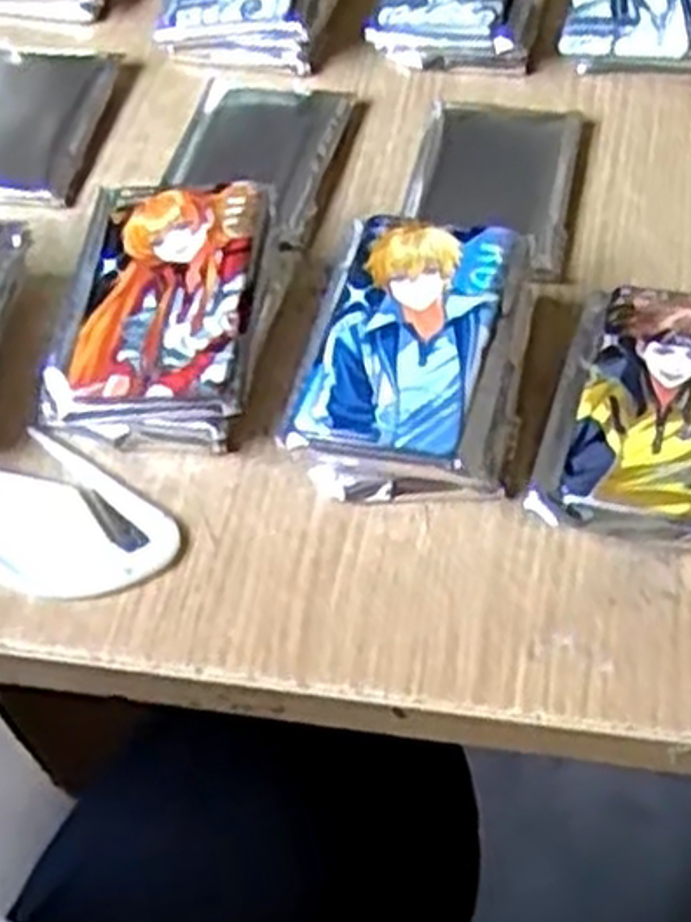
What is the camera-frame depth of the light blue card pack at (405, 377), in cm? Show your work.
Opposite edges: (386, 216), (386, 500)
Real span across the view ≈ 9.4 cm
Apparent span = 500 − 216 = 284 px
Focal length ≈ 1250 px
Distance from the camera = focal length × real span / apparent span = 1250 × 9.4 / 284 = 41.4 cm
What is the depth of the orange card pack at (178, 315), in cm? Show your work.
Opposite edges: (171, 185), (171, 444)
Real span across the view ≈ 8.8 cm
Apparent span = 444 − 185 = 259 px
Distance from the camera = focal length × real span / apparent span = 1250 × 8.8 / 259 = 42.5 cm
